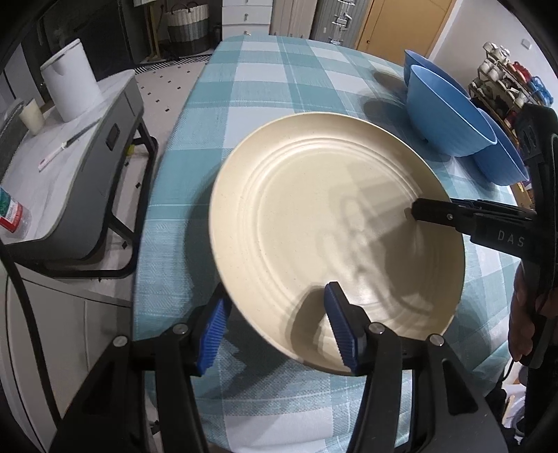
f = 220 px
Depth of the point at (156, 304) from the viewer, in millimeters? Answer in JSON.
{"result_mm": 127}
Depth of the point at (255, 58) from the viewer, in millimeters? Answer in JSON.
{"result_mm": 281}
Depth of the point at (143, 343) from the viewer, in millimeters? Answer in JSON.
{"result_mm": 65}
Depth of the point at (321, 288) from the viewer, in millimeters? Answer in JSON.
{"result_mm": 130}
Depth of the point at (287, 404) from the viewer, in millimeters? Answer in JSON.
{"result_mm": 110}
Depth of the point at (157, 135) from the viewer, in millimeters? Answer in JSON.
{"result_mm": 744}
